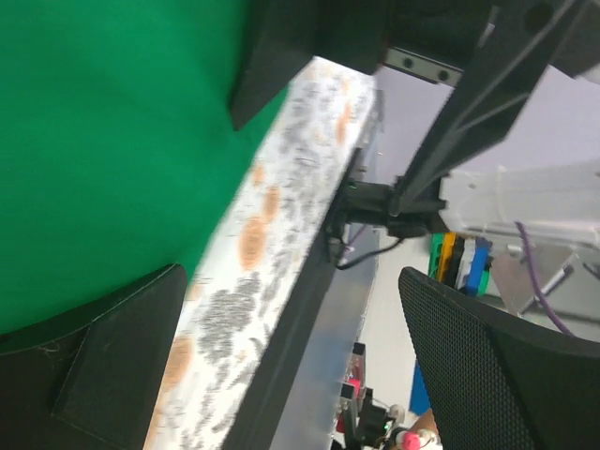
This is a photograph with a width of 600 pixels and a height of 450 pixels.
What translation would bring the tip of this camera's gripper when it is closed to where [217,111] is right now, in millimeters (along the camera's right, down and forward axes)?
(-34, -73, 24)

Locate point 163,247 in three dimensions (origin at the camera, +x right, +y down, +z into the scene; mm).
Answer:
(-56, 8, 159)

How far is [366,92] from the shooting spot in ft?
1.971

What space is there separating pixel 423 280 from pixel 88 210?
113 mm

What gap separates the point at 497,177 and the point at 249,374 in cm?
35.1

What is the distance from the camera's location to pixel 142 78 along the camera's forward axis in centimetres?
12.9

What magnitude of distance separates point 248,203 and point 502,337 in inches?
8.40

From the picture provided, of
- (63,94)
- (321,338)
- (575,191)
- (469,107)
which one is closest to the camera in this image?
(63,94)

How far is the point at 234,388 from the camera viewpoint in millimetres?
292

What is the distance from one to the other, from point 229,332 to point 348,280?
1.445 feet

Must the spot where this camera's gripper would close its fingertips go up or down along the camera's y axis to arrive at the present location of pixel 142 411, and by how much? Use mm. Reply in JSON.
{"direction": "down", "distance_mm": 37}

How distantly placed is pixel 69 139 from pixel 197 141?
0.063 meters

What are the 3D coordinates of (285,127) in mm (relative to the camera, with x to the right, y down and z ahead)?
(-6, -86, 316)

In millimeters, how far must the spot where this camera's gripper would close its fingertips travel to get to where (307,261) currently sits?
276

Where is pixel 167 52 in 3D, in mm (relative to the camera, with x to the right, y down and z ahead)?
(-47, -66, 136)

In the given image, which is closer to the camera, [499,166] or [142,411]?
[142,411]

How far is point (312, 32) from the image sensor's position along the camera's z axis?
0.202m

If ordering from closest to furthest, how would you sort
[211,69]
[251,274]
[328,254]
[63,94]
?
[63,94]
[211,69]
[251,274]
[328,254]

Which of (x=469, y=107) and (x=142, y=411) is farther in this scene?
(x=469, y=107)

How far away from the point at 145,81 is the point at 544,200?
16.43 inches

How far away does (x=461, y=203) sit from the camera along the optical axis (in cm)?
44.5

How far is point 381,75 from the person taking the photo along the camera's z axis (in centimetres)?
69.7

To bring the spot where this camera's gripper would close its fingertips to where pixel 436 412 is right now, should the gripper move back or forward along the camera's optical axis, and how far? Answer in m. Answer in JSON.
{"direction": "back", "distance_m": 0.040}

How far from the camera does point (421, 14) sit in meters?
0.184

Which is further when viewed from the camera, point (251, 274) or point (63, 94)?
point (251, 274)

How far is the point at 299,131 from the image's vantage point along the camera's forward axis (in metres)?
0.349

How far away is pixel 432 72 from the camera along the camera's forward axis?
7.56 inches
